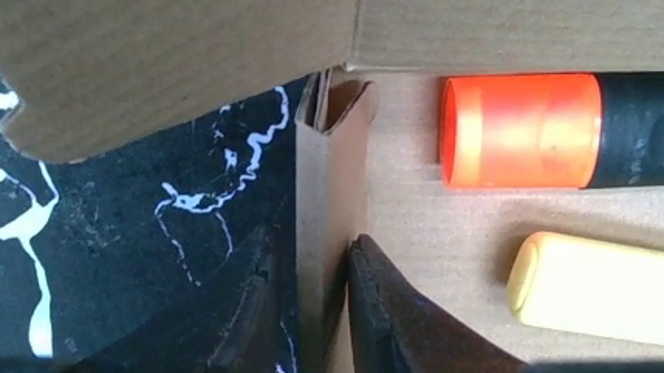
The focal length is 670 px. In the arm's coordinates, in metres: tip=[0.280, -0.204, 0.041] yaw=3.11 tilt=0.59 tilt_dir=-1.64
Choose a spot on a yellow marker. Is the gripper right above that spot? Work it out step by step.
Yellow marker: at (596, 288)
Where the gripper would land: (311, 246)
Gap right in the picture ≈ 0.070 m
Gap up in the picture ≈ -0.015 m
Picture right, in the arm's axes = (cos(yaw), sin(yaw)) = (cos(3.11), sin(3.11)) = (-1.000, 0.032)
Picture up, in the arm's axes = (-sin(yaw), cos(yaw)) = (-0.032, -1.000)
Move = gap right × picture right + gap up × picture up = 0.070 × (-1.000, 0.032) + (-0.015) × (-0.032, -1.000) = (-0.070, 0.017) m
Goal = tip + move = (0.280, -0.204) + (-0.070, 0.017) = (0.210, -0.187) m
Distance to move = √((-0.070)² + 0.017²) = 0.072 m
Lined up (within 0.02 m)? 0.072 ≥ 0.02, so no
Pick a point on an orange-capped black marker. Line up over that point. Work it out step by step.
Orange-capped black marker: at (578, 130)
Where the gripper would land: (311, 246)
Gap right in the picture ≈ 0.057 m
Gap up in the picture ≈ 0.026 m
Picture right, in the arm's axes = (cos(yaw), sin(yaw)) = (cos(3.11), sin(3.11)) = (-1.000, 0.032)
Picture up, in the arm's axes = (-sin(yaw), cos(yaw)) = (-0.032, -1.000)
Move = gap right × picture right + gap up × picture up = 0.057 × (-1.000, 0.032) + 0.026 × (-0.032, -1.000) = (-0.058, -0.024) m
Goal = tip + move = (0.280, -0.204) + (-0.058, -0.024) = (0.222, -0.228) m
Distance to move = √((-0.058)² + (-0.024)²) = 0.063 m
Lined up before moving (within 0.02 m)? 0.063 ≥ 0.02, so no
